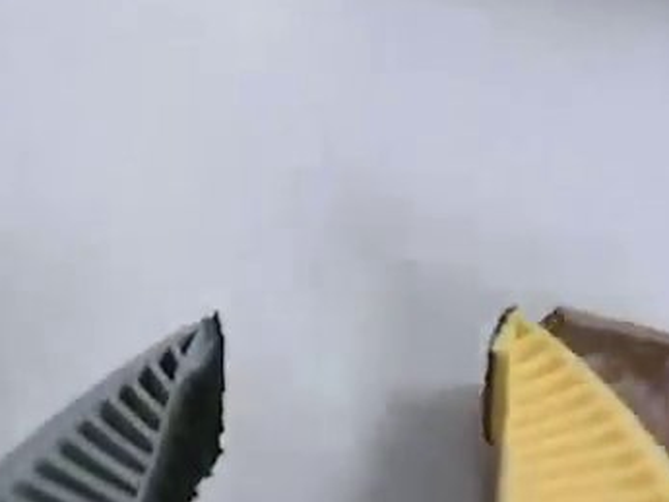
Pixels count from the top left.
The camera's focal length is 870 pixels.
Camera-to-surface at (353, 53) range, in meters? Approx. 0.339 metres
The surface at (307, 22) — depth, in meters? Approx. 0.343 metres
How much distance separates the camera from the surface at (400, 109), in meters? Approx. 0.328 metres
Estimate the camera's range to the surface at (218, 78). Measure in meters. Approx. 0.317 metres
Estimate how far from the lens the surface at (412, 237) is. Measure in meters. Approx. 0.299 metres
